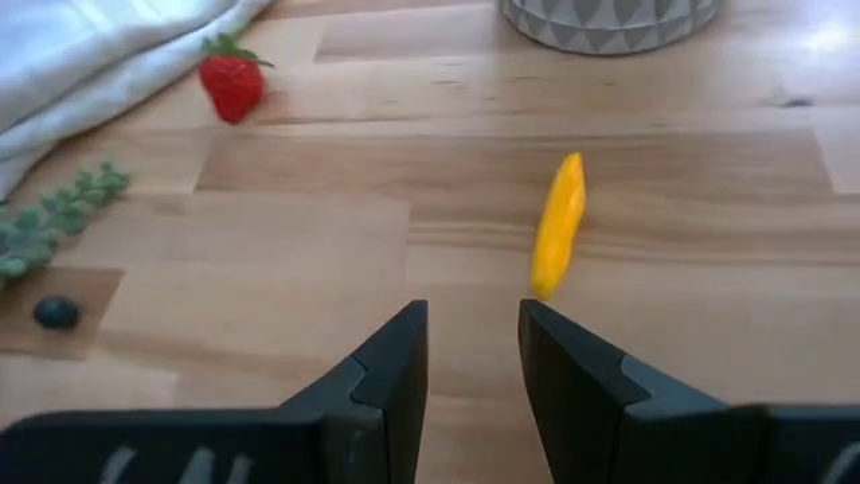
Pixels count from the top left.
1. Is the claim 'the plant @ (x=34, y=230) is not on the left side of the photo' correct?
No.
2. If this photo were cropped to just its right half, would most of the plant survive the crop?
No.
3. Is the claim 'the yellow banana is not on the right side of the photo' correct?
No.
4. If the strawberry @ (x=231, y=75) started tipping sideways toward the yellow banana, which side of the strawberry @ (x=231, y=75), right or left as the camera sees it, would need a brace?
Right.
